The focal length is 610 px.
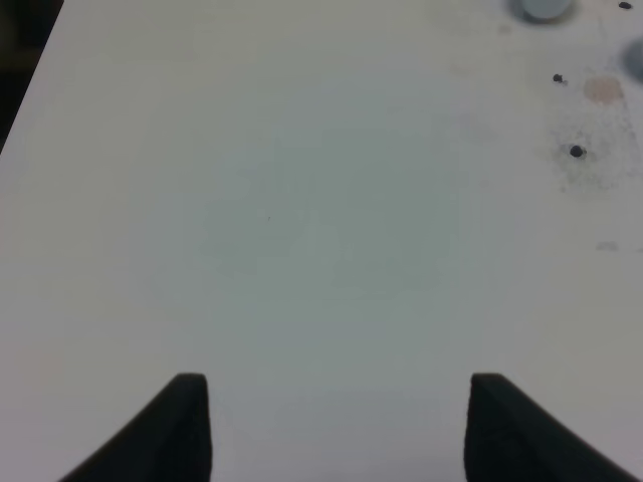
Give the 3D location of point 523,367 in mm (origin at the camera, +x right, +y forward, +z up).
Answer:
(114, 355, -71)

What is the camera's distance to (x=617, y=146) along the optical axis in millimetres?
443

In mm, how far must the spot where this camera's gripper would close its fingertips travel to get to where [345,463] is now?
224

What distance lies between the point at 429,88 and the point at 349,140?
0.270ft

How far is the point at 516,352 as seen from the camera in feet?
1.180

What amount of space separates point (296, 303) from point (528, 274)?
148 mm

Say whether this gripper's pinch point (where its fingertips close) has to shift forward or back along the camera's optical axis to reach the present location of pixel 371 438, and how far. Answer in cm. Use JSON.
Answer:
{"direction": "forward", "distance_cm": 21.3}

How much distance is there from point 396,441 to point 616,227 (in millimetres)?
205

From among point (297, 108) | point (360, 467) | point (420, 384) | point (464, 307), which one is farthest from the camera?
point (297, 108)

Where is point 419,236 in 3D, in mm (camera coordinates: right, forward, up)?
(62, 408, 6)

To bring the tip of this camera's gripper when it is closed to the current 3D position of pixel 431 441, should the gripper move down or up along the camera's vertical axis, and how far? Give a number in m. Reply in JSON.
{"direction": "down", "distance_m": 0.077}

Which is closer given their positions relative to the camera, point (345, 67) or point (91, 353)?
point (91, 353)

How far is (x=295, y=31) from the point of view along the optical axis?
0.530 metres

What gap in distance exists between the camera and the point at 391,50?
1.676 ft

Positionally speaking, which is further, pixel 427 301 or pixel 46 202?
pixel 46 202

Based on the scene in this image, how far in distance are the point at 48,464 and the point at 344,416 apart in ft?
0.538

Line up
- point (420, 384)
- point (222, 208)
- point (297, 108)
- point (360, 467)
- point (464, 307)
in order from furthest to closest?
point (297, 108), point (222, 208), point (464, 307), point (420, 384), point (360, 467)

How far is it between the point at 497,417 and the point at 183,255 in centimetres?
33.0

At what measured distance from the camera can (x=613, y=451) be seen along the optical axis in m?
0.327

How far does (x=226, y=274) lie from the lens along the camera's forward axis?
0.399 metres

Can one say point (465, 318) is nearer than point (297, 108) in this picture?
Yes

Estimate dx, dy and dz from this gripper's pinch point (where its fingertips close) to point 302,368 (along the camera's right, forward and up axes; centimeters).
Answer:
(-1.8, 23.7, -4.3)

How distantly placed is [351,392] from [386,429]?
0.094ft

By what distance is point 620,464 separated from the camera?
1.060ft

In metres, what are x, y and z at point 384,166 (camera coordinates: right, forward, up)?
(0.042, 0.443, 0.057)

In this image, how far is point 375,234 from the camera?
1.348 feet

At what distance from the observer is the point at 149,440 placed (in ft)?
0.303
